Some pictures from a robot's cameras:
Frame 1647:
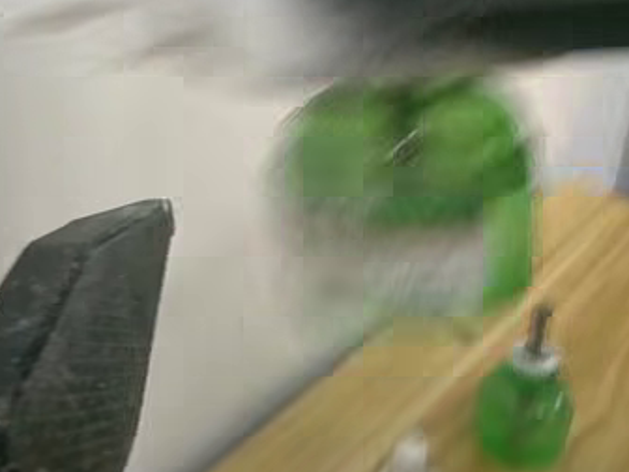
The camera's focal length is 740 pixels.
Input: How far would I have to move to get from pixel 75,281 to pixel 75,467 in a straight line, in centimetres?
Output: Estimated: 1.7 cm.
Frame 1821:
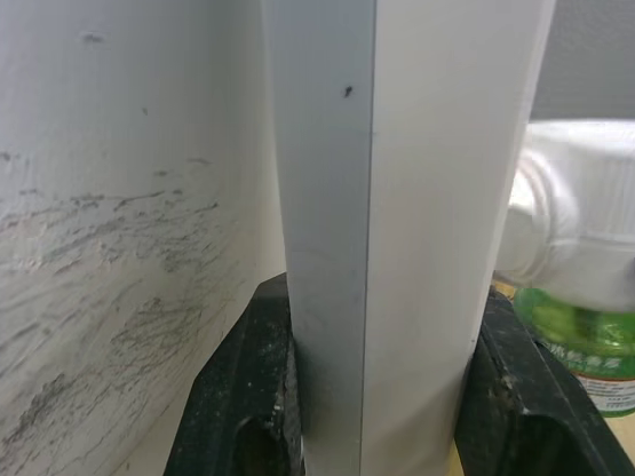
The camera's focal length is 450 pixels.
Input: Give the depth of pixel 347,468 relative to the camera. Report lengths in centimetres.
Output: Somewhere near 7.7 cm.
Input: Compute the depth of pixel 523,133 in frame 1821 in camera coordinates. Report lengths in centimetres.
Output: 5.5 cm from the camera.
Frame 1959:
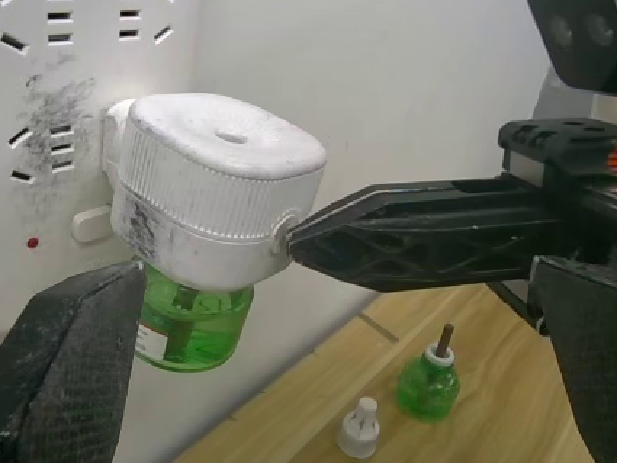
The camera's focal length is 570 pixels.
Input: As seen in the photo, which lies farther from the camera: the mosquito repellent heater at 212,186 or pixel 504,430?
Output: The more distant is pixel 504,430.
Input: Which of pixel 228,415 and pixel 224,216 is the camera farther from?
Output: Pixel 228,415 is farther.
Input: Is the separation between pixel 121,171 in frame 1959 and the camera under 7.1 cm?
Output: No
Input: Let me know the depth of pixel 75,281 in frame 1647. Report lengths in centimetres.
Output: 7.2 cm from the camera.
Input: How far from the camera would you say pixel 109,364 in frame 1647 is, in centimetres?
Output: It's about 7.8 cm away.
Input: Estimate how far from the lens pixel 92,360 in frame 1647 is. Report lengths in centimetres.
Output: It's 7.4 cm away.
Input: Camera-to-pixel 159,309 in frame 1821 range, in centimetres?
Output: The depth is 10.0 cm.
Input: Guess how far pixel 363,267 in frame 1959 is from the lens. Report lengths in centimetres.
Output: It's roughly 14.2 cm from the lens.
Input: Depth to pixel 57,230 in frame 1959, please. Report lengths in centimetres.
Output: Pixel 57,230 in frame 1959 sits about 18.4 cm away.
